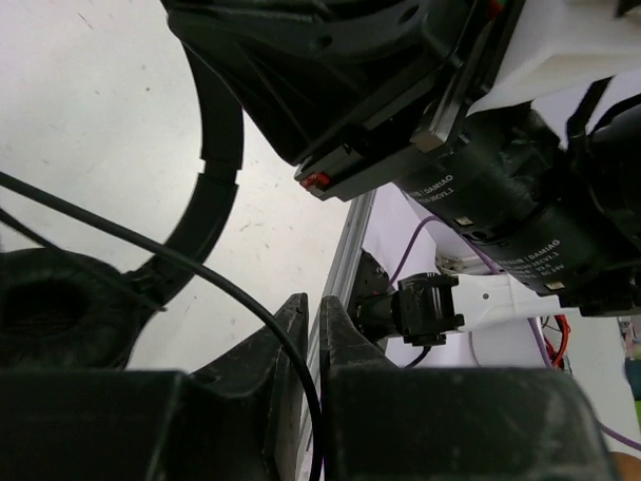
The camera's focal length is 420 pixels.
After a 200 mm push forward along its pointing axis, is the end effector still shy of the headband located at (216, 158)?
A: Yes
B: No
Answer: B: No
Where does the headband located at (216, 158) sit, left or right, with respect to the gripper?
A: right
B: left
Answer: B: left
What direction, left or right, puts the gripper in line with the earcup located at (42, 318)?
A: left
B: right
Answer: A: left
